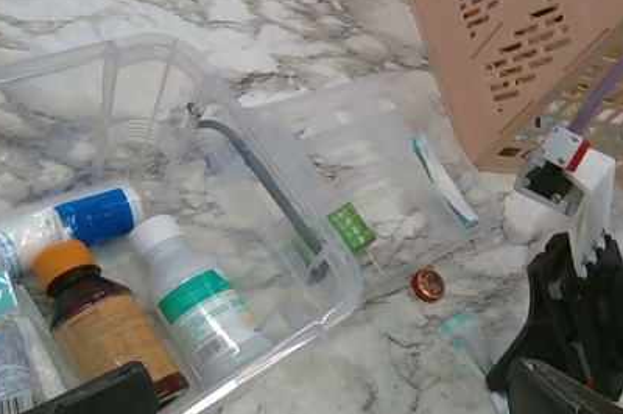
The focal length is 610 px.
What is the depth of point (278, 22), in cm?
50.8
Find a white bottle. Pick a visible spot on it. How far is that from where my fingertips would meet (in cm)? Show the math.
Where the fingertips would meet: at (329, 373), depth ≈ 14.9 cm
White bottle: at (214, 329), depth ≈ 32.4 cm
Ahead = object depth − fingertip depth = 32.4 − 14.9 = 17.5 cm
Right of the fingertips ≈ -7.0 cm
Down from the fingertips ≈ -0.2 cm
Total distance = √(ahead² + right² + down²) = √(17.5² + (-7.0)² + (-0.2)²) = 18.8 cm
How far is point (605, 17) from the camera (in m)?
0.41
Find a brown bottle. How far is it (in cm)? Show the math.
Position in the image: (102, 329)
Edges: (64, 352), (137, 305)
Apparent span = √((137 − 64)² + (352 − 305)²) = 87 px
Physical span ≈ 4.1 cm
Distance from the camera = focal length × physical span / apparent span = 610 × 4.1 / 87 = 28.7 cm
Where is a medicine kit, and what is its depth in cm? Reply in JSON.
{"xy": [240, 226], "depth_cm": 41.0}
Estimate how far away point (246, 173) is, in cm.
42.1
